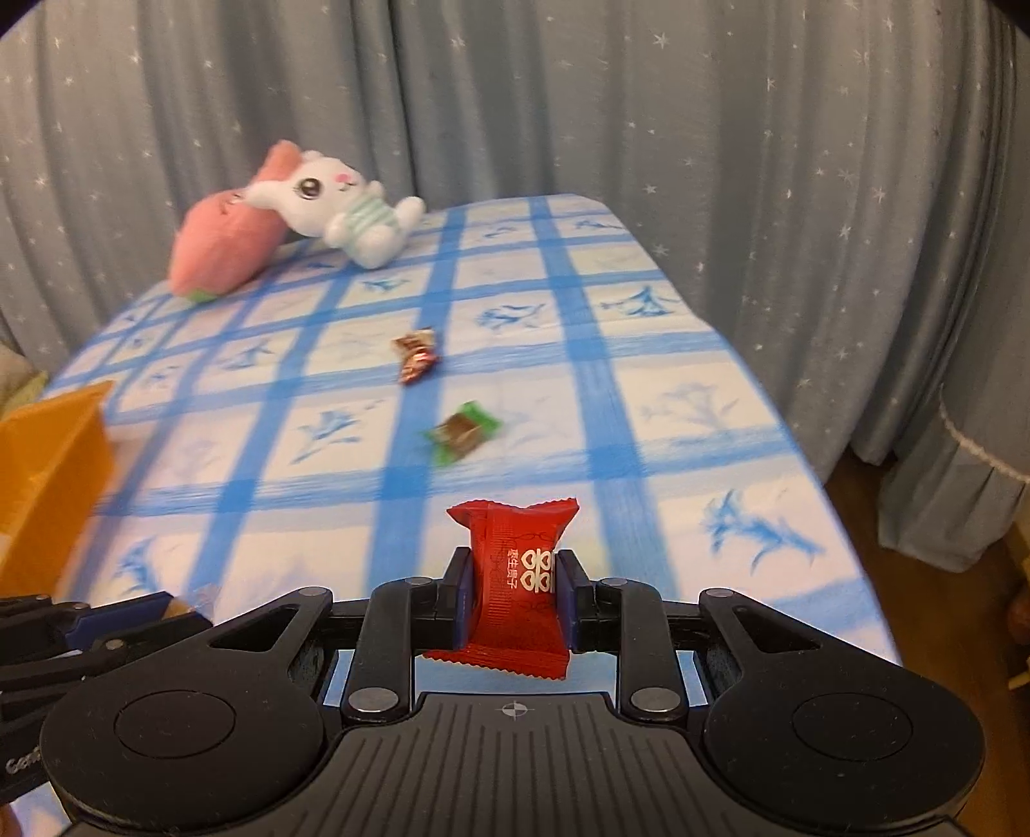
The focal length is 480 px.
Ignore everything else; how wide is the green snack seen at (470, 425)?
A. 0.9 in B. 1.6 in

A. 0.9 in

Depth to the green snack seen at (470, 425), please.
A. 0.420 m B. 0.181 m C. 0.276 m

C. 0.276 m

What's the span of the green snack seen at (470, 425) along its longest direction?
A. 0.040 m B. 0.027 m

A. 0.040 m

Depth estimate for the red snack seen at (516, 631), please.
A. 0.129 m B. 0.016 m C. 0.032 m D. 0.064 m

A. 0.129 m

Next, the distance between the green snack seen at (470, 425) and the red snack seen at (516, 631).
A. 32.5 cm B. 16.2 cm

B. 16.2 cm

